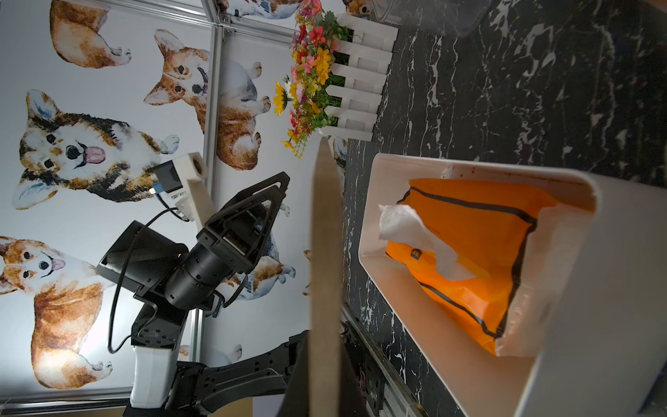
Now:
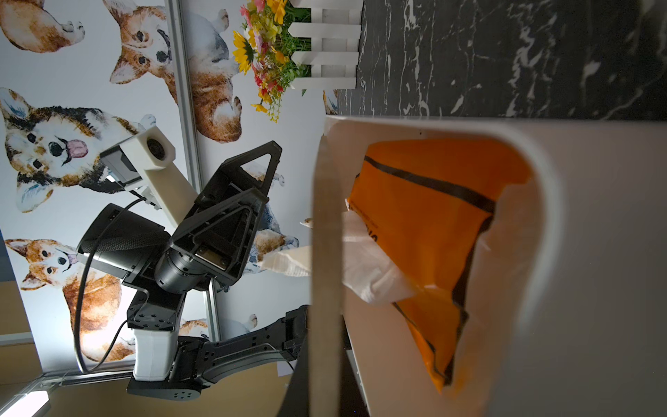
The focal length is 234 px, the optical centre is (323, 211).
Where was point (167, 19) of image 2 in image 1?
[209, 61]
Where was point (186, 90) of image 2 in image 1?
[214, 120]
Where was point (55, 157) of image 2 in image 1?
[69, 160]
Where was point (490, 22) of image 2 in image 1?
[500, 114]
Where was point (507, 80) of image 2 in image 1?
[513, 150]
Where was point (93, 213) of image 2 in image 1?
[93, 219]
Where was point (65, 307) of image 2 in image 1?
[31, 318]
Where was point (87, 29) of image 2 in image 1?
[133, 56]
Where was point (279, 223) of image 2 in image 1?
[278, 251]
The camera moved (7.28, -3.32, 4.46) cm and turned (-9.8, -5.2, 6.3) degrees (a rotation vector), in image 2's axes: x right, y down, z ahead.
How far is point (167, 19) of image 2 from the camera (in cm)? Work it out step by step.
Same point in image 1: (209, 61)
Lens distortion: small, but non-square pixels can throw off triangulation
Estimated depth ≈ 60.6 cm
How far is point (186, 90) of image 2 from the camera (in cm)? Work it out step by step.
Same point in image 1: (214, 120)
Lens distortion: small, but non-square pixels can throw off triangulation
Estimated depth ≈ 63.1 cm
